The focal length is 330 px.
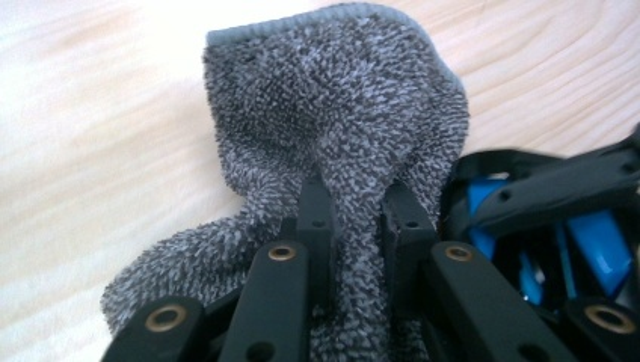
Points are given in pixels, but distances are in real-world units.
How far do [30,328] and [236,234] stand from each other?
3.29 inches

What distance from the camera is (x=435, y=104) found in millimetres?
97

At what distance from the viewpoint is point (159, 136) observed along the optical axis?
5.65 inches

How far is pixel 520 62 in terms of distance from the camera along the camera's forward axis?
7.42 inches

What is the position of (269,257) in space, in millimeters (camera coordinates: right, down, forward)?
(-10, 15, 63)

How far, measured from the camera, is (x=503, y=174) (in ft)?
0.38

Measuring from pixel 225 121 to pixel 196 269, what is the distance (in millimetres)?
42

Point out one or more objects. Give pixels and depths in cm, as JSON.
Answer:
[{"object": "grey terry cloth", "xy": [332, 97], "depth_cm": 7.8}, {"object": "car", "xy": [596, 249], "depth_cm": 10.7}]

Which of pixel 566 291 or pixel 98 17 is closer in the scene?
pixel 566 291

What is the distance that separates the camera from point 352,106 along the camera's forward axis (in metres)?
0.08

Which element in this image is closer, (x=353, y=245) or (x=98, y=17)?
(x=353, y=245)

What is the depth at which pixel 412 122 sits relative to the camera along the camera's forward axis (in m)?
0.08

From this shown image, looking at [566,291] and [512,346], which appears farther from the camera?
[566,291]

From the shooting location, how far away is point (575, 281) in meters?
0.10

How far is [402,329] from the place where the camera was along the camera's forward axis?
77 mm

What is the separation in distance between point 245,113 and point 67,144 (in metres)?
0.10

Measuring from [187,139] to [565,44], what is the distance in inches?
8.90

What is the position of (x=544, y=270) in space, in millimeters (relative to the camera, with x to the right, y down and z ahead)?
(68, 27, 98)
